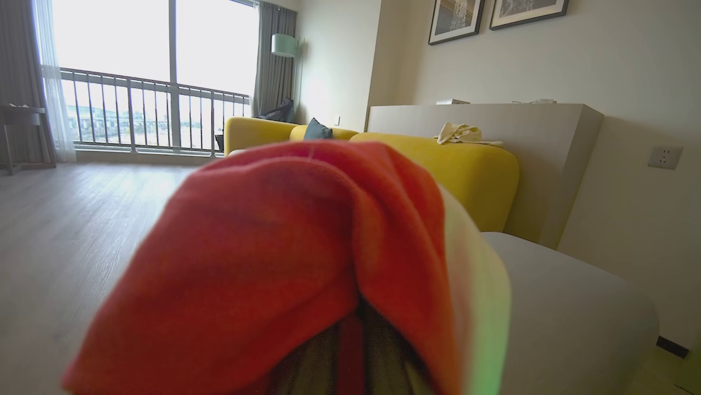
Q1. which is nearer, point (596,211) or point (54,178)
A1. point (596,211)

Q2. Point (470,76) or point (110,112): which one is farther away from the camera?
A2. point (110,112)

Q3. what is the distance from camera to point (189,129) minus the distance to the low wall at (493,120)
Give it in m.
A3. 1.97 metres

